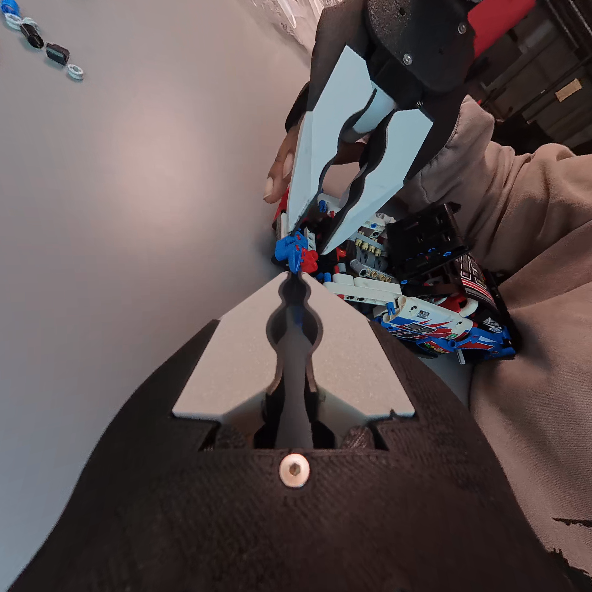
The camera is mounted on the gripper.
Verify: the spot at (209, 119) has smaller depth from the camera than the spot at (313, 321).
no
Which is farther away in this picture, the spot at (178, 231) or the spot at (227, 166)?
the spot at (227, 166)
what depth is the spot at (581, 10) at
3531 millimetres
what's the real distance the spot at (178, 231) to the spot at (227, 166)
84 millimetres
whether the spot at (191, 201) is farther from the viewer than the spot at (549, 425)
no
